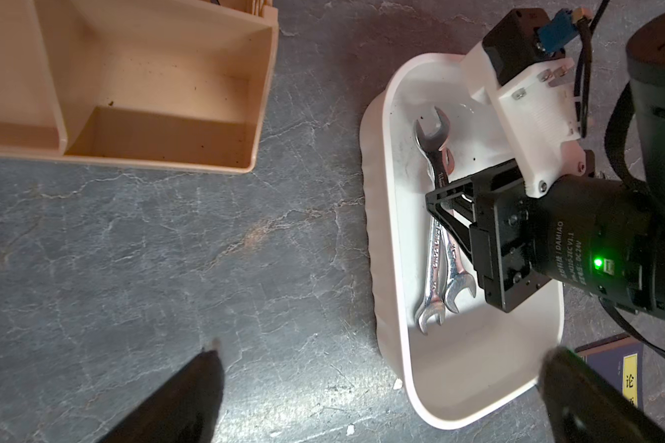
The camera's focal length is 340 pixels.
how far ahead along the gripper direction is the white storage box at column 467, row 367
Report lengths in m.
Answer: 0.123 m
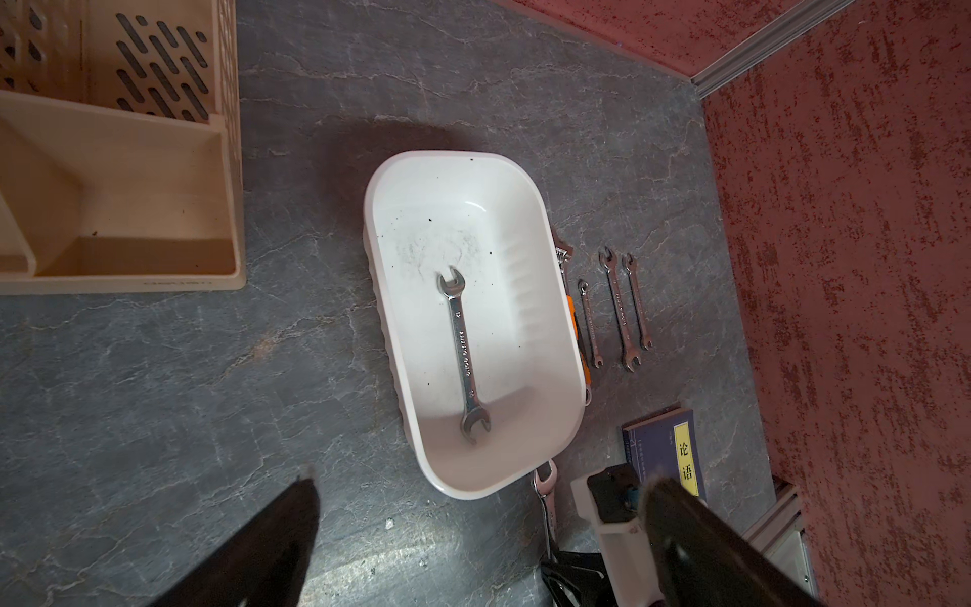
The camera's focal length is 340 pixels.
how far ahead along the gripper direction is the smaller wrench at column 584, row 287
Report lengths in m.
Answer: 0.320 m
